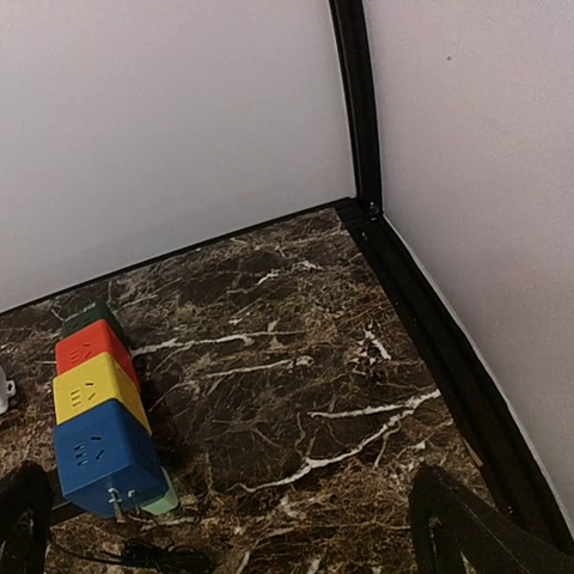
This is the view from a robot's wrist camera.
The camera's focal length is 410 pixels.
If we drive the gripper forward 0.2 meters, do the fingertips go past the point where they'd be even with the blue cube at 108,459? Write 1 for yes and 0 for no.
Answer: 1
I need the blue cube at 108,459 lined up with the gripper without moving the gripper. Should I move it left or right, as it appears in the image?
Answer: Right.
